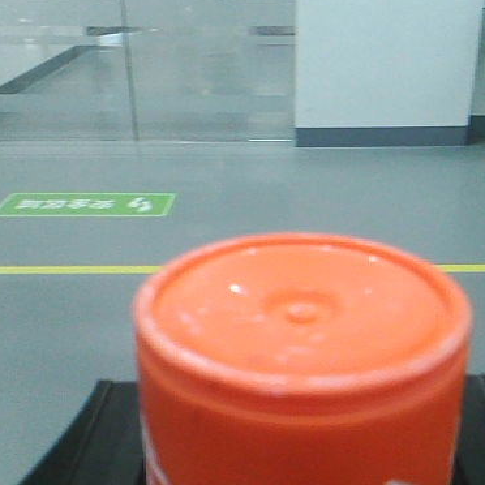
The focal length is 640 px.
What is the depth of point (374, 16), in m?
3.334
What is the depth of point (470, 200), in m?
2.893
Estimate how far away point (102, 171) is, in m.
3.262
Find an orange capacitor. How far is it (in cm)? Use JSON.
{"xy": [301, 383], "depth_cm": 7.1}
